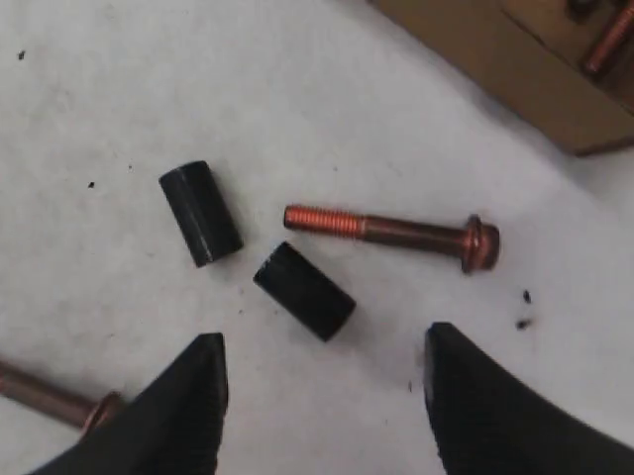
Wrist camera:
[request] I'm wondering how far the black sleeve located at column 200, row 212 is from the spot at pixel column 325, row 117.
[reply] 5.2 centimeters.
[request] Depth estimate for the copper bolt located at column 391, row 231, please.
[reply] 15.9 centimeters.
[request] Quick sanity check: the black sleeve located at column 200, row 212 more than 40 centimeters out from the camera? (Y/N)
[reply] N.
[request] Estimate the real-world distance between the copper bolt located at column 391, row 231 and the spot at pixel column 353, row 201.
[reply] 1.7 centimeters.
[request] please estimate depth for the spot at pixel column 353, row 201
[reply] 16.5 centimeters.
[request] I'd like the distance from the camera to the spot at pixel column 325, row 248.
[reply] 16.6 centimeters.
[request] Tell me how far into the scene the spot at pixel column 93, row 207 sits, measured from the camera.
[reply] 16.6 centimeters.
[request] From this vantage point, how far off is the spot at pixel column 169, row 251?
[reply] 16.7 centimeters.
